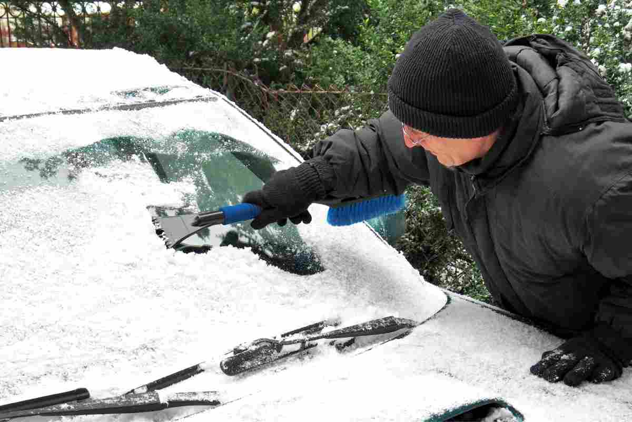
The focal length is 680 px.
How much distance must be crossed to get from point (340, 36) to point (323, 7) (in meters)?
0.32

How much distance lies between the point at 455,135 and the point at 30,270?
107 cm

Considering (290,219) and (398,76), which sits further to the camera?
(290,219)

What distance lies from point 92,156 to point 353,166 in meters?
0.78

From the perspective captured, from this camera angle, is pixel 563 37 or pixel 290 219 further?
pixel 563 37

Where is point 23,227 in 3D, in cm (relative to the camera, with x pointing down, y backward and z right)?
(4, -173, -74)

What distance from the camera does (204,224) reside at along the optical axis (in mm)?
1903

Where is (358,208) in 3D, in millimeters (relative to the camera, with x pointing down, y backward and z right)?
(-9, -2207, 139)

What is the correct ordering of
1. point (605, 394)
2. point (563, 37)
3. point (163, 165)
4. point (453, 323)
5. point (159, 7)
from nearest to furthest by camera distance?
point (605, 394) < point (453, 323) < point (163, 165) < point (563, 37) < point (159, 7)

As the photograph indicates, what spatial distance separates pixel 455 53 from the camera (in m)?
1.51

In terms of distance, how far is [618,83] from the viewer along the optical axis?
3.11 meters

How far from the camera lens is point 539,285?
1.80 metres

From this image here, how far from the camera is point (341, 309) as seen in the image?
185 cm

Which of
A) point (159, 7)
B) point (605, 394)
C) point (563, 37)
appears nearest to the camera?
point (605, 394)

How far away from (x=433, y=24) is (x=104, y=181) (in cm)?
102

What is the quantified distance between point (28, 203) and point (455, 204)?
3.87 feet

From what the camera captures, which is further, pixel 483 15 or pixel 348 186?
pixel 483 15

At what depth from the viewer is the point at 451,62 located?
1511 millimetres

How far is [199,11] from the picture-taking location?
5574mm

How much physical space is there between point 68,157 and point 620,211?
1466 mm

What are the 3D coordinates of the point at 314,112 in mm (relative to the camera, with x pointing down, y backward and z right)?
(-709, -4898, -9)

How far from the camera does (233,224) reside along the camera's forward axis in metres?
2.04

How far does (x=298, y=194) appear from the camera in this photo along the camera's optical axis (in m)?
2.05
